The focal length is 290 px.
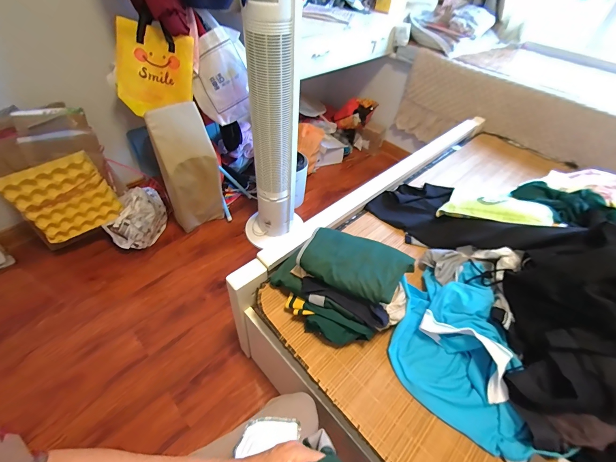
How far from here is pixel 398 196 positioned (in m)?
1.01

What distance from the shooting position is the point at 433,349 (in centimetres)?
71.2

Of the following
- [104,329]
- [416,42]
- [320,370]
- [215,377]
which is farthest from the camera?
[416,42]

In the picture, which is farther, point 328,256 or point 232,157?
point 232,157

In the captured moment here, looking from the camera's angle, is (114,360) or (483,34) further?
(483,34)

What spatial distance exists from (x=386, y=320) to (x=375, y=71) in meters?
1.45

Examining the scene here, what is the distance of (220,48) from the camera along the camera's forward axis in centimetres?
99.6

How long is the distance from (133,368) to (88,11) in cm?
114.9

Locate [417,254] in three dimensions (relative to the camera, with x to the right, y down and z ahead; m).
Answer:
(0.329, 0.071, 0.876)

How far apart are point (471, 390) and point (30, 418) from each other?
52.59 inches

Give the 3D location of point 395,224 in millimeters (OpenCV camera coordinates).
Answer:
(306, -23, 1016)

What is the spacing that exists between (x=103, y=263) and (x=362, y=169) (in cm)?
152.0

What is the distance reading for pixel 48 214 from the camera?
3.610 feet

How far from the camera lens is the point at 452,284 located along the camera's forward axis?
71.2 cm

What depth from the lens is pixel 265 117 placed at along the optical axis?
3.052 ft

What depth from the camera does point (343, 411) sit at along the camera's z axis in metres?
0.62

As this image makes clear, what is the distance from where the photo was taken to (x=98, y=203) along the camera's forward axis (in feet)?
3.86

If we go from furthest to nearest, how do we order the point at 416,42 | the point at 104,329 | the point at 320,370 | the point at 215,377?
1. the point at 416,42
2. the point at 104,329
3. the point at 215,377
4. the point at 320,370

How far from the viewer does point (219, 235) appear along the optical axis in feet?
4.66

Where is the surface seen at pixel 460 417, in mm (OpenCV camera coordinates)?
(323, 395, 624)

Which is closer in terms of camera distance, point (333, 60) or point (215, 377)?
point (215, 377)

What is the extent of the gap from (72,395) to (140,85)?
1.10 meters

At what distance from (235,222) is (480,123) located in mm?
1259
